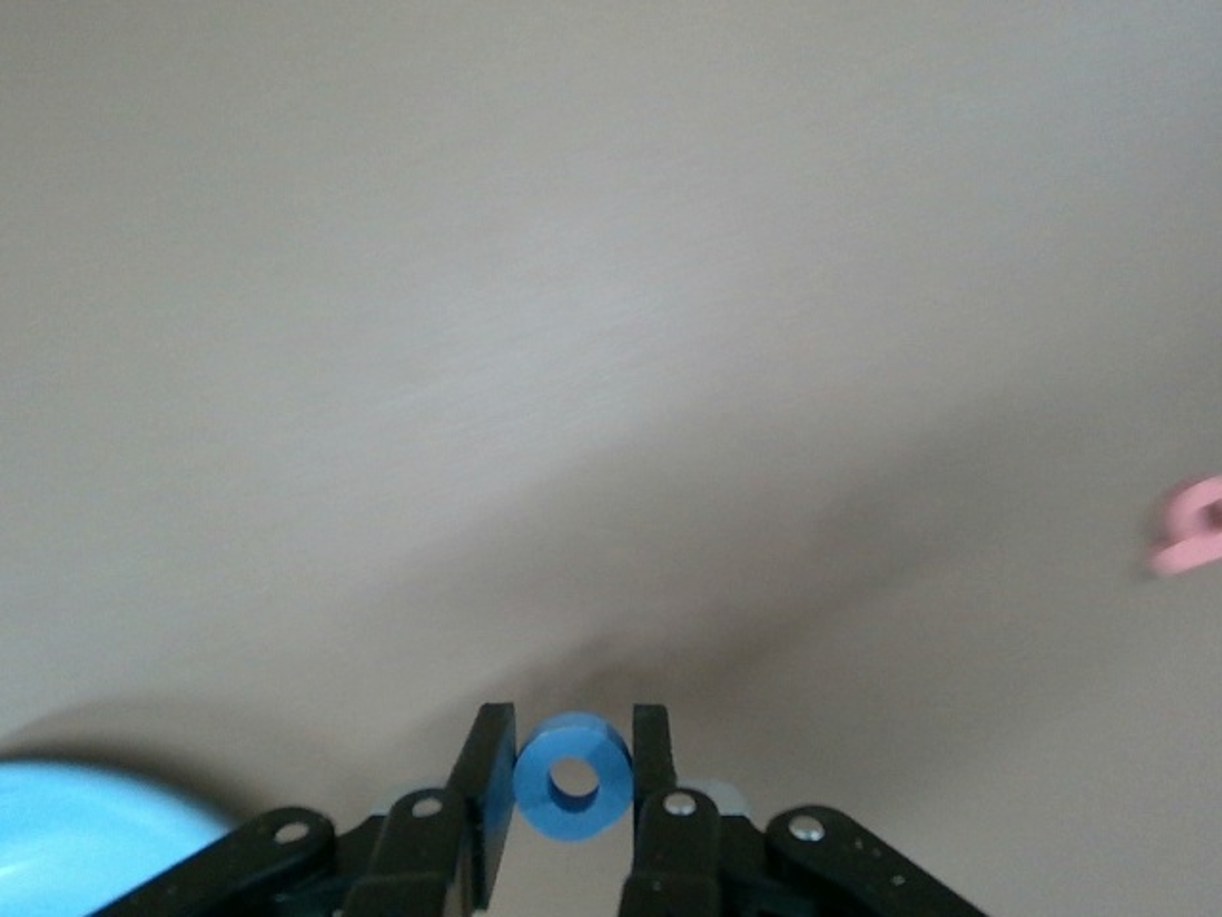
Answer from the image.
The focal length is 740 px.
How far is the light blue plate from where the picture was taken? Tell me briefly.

Looks like 225 mm.

